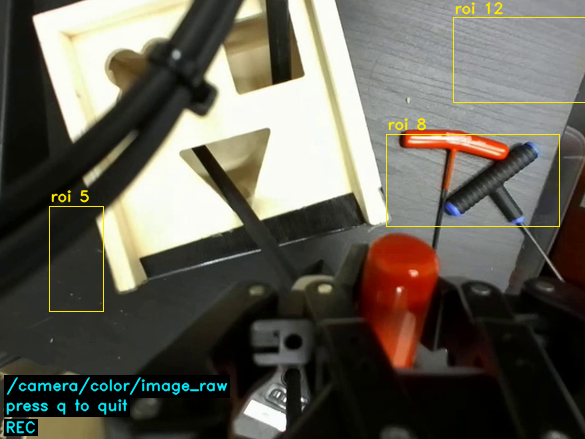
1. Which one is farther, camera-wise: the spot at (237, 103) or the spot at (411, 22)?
The spot at (411, 22)
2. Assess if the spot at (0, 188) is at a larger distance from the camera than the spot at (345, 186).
Yes
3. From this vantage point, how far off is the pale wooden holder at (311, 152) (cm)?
21.8 cm
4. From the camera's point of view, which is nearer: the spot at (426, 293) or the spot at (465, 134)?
The spot at (426, 293)
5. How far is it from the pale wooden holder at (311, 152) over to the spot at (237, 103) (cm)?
4.3 cm
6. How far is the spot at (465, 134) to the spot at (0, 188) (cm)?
33.6 cm
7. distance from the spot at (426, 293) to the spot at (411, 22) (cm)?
27.5 cm
